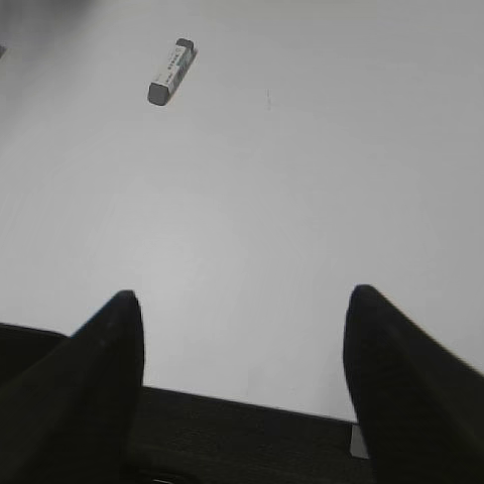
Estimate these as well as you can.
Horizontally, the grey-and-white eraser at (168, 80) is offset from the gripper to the left.
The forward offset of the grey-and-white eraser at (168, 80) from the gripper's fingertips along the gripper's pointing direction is 0.319 m.
